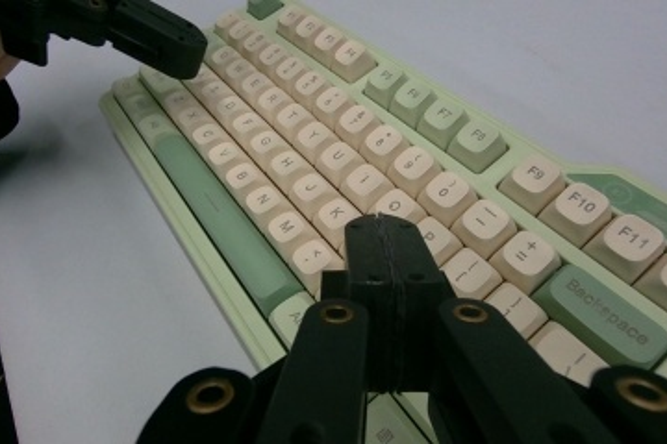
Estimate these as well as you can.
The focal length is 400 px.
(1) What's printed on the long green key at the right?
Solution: The word "Backspace"
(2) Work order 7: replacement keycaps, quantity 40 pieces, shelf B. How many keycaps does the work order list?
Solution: The work order lists 40 pieces.
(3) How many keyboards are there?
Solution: There is one keyboard.
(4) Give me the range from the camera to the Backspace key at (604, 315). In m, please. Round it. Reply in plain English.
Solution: The camera sees the Backspace key at (604, 315) at a depth of 0.12 m.
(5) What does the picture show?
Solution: A black robotic gripper is held over a green and cream keyboard on a pale surface, with another dark gripper at the upper left.
